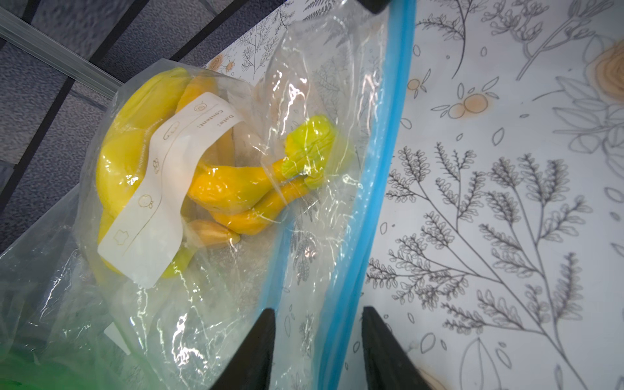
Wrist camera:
Question: Robot: what's my move to the blue zip strip located at (332, 335) in my own frame, on all axes?
Answer: right by 1.0 cm, down by 3.9 cm, forward by 1.7 cm

